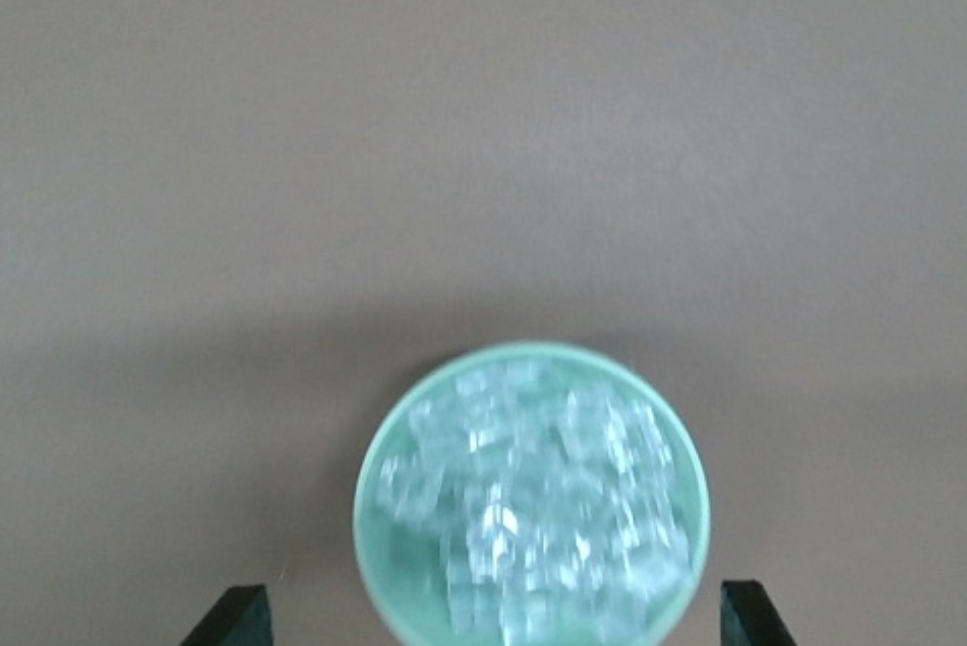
my fingertips and the ice @ x=538, y=508: how far apart? (Unit: inches) Format: JSON
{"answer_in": 5.9}

